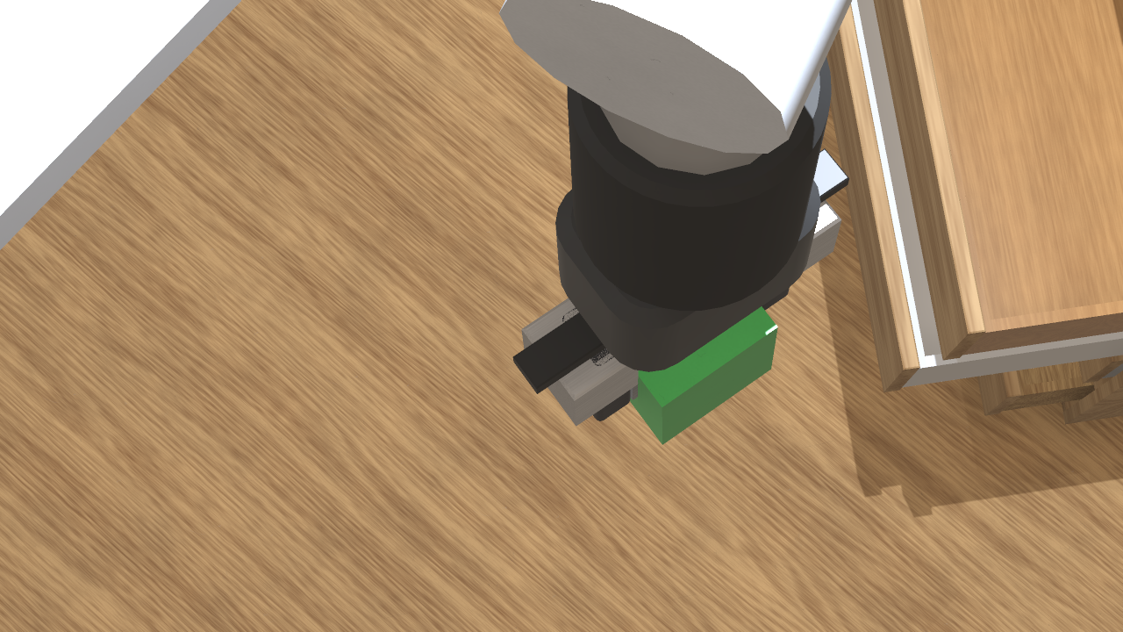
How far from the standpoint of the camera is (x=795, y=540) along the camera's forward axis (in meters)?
1.715

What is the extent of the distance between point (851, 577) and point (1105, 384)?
0.882 feet

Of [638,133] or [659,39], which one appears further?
[638,133]

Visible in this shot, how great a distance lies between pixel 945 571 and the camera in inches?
67.30

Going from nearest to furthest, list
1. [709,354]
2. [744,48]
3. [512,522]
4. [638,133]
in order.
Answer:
1. [744,48]
2. [638,133]
3. [709,354]
4. [512,522]

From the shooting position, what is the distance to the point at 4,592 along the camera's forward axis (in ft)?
5.591

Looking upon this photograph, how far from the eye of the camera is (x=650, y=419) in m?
0.672

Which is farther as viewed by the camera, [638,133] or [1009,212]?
[1009,212]

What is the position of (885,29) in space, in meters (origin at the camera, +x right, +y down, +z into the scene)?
(0.229, -0.202, 1.445)

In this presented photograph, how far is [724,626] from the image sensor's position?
169.9 cm

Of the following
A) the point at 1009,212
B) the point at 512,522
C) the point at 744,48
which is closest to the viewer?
the point at 744,48

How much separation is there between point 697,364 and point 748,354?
0.062ft

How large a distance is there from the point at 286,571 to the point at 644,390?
1.106 m

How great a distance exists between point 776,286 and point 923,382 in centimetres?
94.2

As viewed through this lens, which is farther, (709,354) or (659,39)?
(709,354)

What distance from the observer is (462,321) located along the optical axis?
175.4 centimetres

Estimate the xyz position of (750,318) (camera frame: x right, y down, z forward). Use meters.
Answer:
(0.060, 0.001, 0.647)

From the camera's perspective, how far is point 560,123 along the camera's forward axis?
179.2 cm

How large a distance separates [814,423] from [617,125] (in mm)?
1276

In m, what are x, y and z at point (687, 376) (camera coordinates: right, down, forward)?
(0.040, 0.019, 0.642)

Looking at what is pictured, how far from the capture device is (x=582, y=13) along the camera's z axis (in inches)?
15.84

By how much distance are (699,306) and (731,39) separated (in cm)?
16.6

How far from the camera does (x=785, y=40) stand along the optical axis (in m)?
0.401
